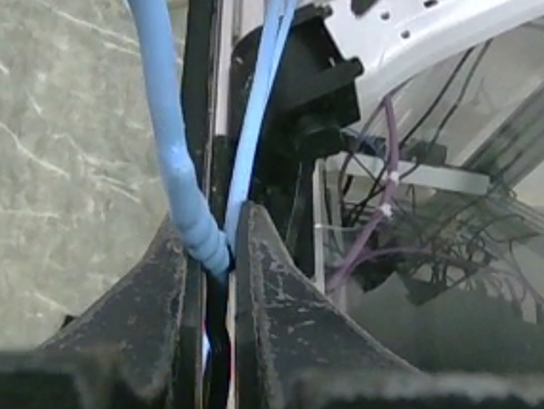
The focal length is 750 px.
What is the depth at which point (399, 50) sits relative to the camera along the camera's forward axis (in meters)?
0.471

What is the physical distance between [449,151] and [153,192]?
68.0cm

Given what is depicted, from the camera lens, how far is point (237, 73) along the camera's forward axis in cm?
51.6

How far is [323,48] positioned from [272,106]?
51mm

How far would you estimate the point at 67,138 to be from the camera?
1.854ft

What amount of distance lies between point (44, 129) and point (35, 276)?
121mm

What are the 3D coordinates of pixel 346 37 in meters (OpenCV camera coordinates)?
(0.048, -0.108, 0.479)

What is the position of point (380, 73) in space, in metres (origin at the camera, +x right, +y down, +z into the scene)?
(0.069, -0.084, 0.476)

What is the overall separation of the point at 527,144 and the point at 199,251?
106.9cm

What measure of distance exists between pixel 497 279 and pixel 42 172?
675 mm

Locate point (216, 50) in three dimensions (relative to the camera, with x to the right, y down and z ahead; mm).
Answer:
(-49, -137, 653)

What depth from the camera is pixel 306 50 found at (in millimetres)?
482

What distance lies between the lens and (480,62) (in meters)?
0.934

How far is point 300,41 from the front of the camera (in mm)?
484

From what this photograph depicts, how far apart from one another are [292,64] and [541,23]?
47.1 centimetres

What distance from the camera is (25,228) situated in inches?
20.52

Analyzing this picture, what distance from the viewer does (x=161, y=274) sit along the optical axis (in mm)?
105

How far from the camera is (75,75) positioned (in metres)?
0.594
